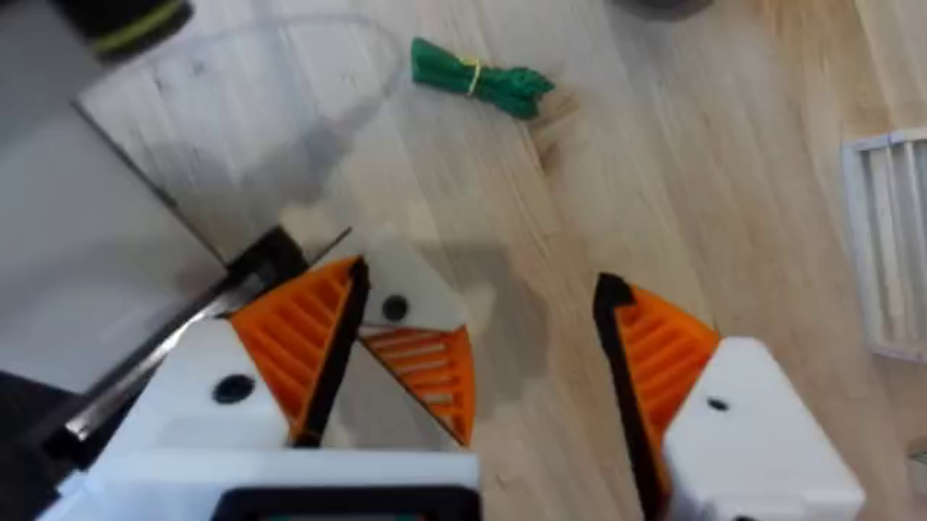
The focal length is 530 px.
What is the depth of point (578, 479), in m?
0.41
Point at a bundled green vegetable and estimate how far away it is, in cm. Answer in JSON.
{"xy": [510, 87], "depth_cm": 36.9}
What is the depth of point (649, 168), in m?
0.42
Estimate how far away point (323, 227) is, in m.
0.37
